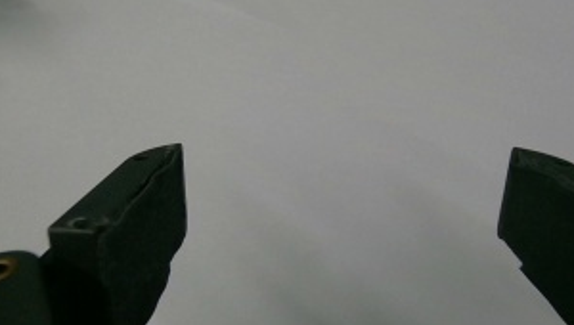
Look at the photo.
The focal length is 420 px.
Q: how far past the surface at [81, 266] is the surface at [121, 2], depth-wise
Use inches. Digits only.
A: 10.7
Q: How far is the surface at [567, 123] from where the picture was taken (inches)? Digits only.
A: 7.8
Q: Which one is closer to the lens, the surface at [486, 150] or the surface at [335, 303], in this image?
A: surface at [335, 303]
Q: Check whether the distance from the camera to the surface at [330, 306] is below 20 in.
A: yep
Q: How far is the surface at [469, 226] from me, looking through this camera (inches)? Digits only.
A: 6.7
